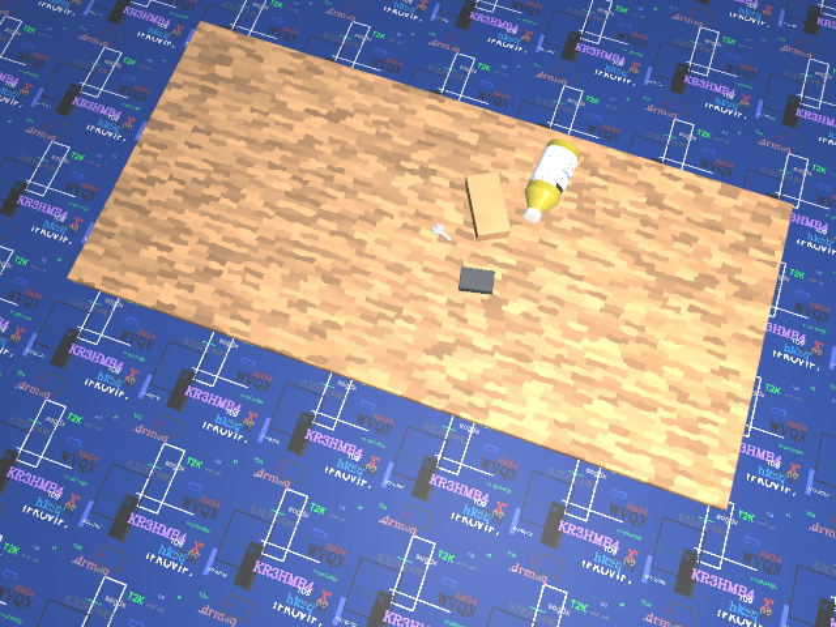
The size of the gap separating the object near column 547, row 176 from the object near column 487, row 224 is 2.8 cm.
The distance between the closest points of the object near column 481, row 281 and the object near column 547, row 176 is 11.7 cm.
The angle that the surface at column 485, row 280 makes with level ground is 0 degrees.
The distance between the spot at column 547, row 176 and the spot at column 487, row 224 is 13.6 cm.
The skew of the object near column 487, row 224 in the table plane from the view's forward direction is 10 degrees.
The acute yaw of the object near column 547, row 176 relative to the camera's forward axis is 26 degrees.
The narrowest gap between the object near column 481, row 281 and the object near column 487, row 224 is 5.9 cm.
